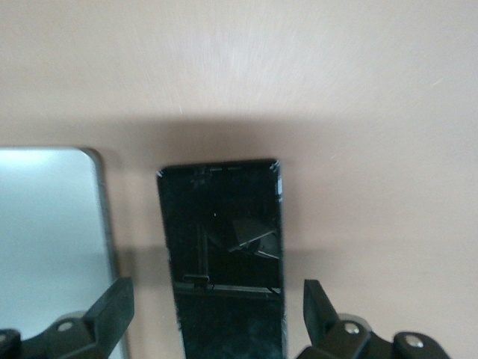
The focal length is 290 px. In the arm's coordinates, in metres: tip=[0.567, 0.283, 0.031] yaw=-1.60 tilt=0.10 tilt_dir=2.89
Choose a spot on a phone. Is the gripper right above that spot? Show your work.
Phone: pixel (225, 255)
Where the gripper would land: (223, 275)
Offset right in the picture ≈ 0.002 m
Offset up in the picture ≈ 0.013 m
Picture right, in the arm's axes = (cos(yaw), sin(yaw)) = (cos(-1.60), sin(-1.60)) = (-0.029, -1.000)
Picture up, in the arm's axes = (-sin(yaw), cos(yaw)) = (1.000, -0.029)
Move = offset right × picture right + offset up × picture up = 0.002 × (-0.029, -1.000) + 0.013 × (1.000, -0.029) = (0.013, -0.002) m
Target = tip + move = (0.567, 0.283) + (0.013, -0.002) = (0.580, 0.281) m
Distance to move = √(0.013² + (-0.002)²) = 0.013 m
Lined up (within 0.02 m)? 0.013 < 0.02, so yes
